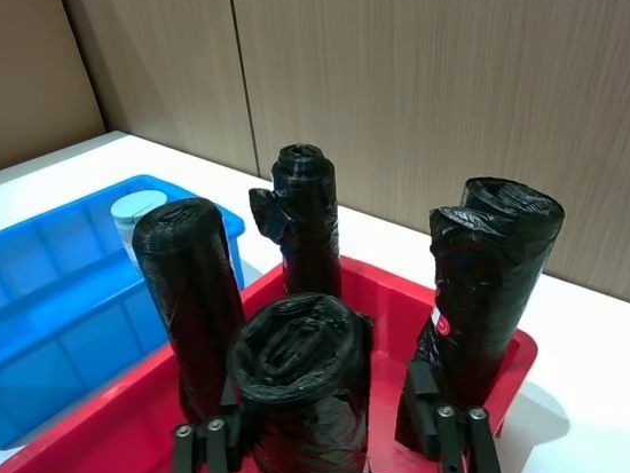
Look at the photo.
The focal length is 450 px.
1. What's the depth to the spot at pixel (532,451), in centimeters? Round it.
27
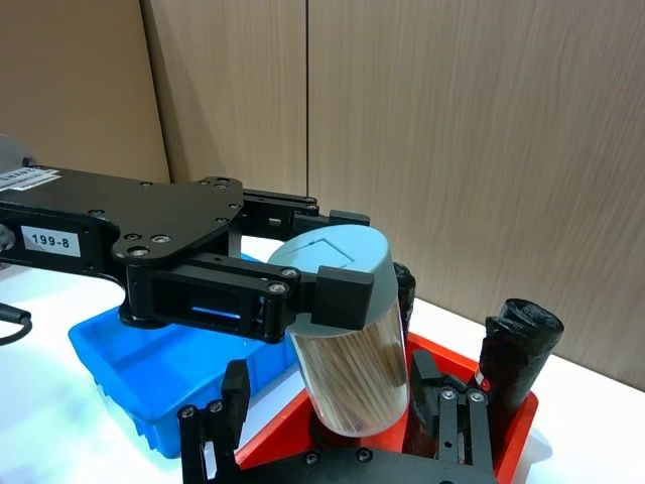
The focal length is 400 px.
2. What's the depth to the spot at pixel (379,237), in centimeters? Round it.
16
